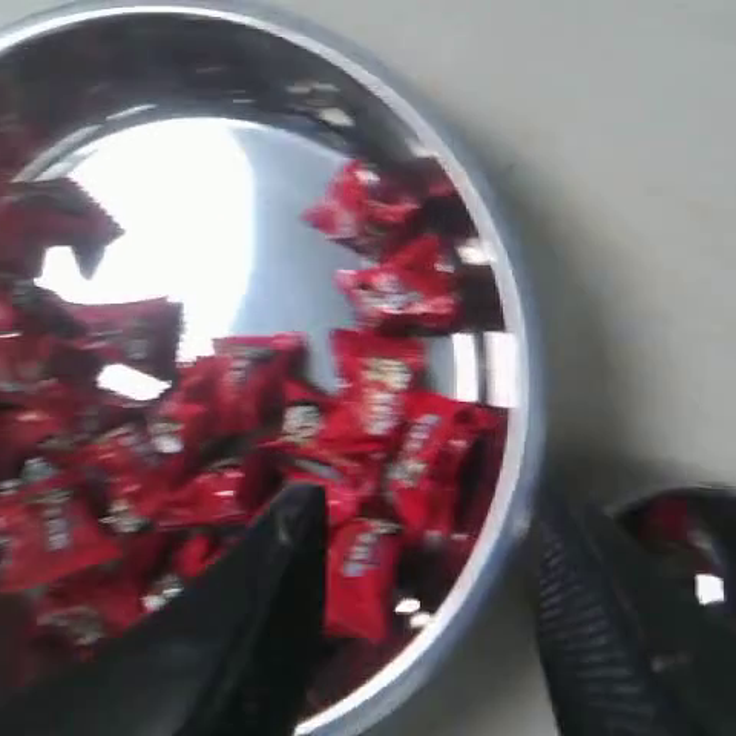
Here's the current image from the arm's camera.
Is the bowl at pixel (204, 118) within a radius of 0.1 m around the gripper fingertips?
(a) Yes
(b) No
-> b
